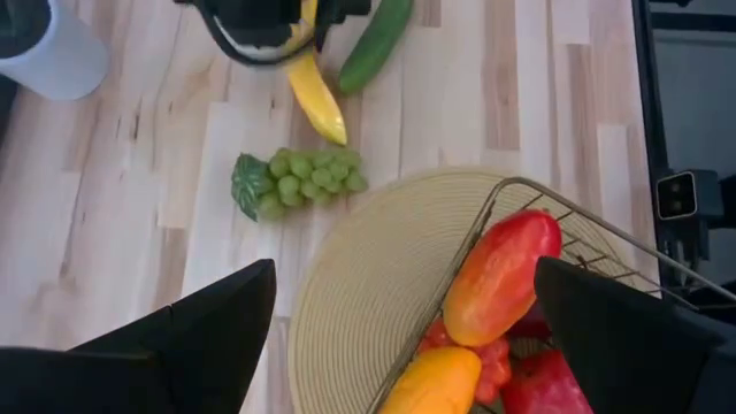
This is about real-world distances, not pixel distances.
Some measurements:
Can you estimate how far the point at (536, 362) is from the point at (301, 63)? That's roughly 37.2 centimeters.
Out of the point at (442, 47) and the point at (679, 384), which is closer in? The point at (679, 384) sits closer.
How far does the camera sit from the point at (301, 63)? 40.0 centimeters from the camera.
What's the depth to the point at (536, 362)? Depth: 32.2 centimeters.
Is the gap between the camera and the point at (576, 214) smaller than 70 centimeters? Reply YES or NO. YES
Compute the depth of the point at (353, 185) in camera coordinates. Somewhere near 37.4 centimeters.
